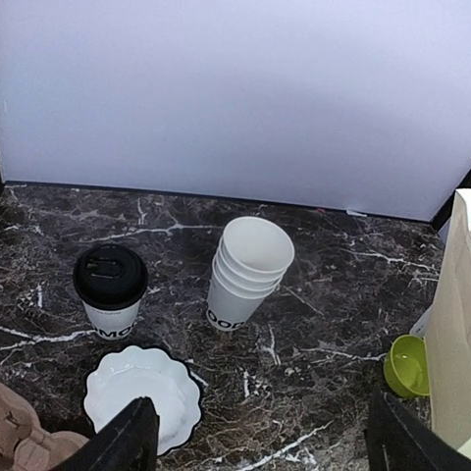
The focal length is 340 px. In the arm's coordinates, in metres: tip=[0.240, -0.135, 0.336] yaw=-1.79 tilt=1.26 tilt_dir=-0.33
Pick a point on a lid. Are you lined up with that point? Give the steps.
Lid: pixel (109, 274)
Where the gripper would land if it went straight down: below the image
Offset right in the image ≈ -0.104 m
Offset up in the image ≈ 0.196 m
Image right, in the arm's axes = (cos(yaw), sin(yaw)) = (cos(-1.79), sin(-1.79)) = (-0.217, -0.976)
Image up, in the arm's axes = (-sin(yaw), cos(yaw)) = (0.976, -0.217)
Move = offset right · image right + offset up · image up = -0.104 · (-0.217, -0.976) + 0.196 · (0.976, -0.217) = (0.214, 0.059) m
Goal = tip + move = (0.240, -0.135) + (0.214, 0.059) = (0.454, -0.076) m
Distance to move = √(0.214² + 0.059²) = 0.222 m
Lined up (within 0.02 m)? 0.222 ≥ 0.02, so no
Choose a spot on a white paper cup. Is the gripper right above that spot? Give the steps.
White paper cup: pixel (257, 249)
Where the gripper would land if it went straight down: below the image
Offset right in the image ≈ 0.059 m
Offset up in the image ≈ 0.262 m
Image right, in the arm's axes = (cos(yaw), sin(yaw)) = (cos(-1.79), sin(-1.79)) = (-0.217, -0.976)
Image up, in the arm's axes = (-sin(yaw), cos(yaw)) = (0.976, -0.217)
Move = offset right · image right + offset up · image up = 0.059 · (-0.217, -0.976) + 0.262 · (0.976, -0.217) = (0.243, -0.114) m
Goal = tip + move = (0.240, -0.135) + (0.243, -0.114) = (0.483, -0.249) m
Distance to move = √(0.243² + (-0.114)²) = 0.268 m
Lined up (within 0.02 m)? 0.268 ≥ 0.02, so no
